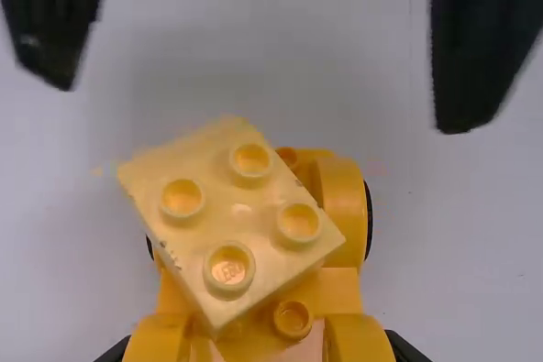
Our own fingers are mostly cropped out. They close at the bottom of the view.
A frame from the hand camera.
What move in the plane normal to the approach direction makes the tool tip face the pale yellow block @ <230, 229> head-on? Report lengths in mm.
Answer: left 6, then up 40
